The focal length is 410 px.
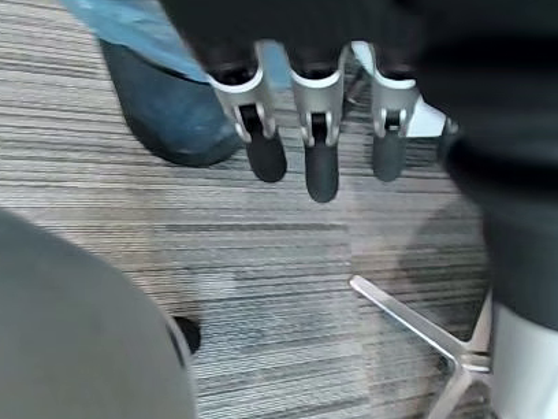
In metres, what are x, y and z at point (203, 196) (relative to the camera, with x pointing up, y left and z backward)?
(0.016, 0.105, -0.631)

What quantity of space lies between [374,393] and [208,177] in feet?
1.359

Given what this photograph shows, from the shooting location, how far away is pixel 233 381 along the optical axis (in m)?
0.562

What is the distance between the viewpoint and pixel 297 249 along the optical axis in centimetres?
64.7

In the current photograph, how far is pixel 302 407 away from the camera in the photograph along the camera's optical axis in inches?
22.60

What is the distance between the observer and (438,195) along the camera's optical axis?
29.58 inches

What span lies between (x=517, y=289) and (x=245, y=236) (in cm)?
58.0

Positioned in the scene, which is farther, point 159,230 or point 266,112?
point 159,230

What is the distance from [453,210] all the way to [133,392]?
721mm

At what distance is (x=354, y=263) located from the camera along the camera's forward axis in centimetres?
66.3

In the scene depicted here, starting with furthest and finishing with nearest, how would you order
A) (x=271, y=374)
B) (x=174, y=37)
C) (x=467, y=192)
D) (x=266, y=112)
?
(x=271, y=374), (x=174, y=37), (x=266, y=112), (x=467, y=192)

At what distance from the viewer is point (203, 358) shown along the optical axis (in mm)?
562

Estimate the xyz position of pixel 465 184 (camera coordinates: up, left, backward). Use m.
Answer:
(0.004, -0.027, -0.058)

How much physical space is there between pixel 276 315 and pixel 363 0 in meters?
0.572

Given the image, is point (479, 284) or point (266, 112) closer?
point (266, 112)

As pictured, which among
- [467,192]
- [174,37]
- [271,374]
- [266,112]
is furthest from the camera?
[271,374]

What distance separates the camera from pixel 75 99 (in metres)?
0.624

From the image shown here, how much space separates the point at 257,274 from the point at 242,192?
126mm

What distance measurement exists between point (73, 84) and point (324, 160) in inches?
22.11

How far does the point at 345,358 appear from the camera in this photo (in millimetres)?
613

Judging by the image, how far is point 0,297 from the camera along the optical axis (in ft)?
0.394

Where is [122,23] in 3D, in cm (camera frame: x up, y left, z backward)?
(12.3, 10.3, -32.7)

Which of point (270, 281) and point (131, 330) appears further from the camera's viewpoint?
point (270, 281)
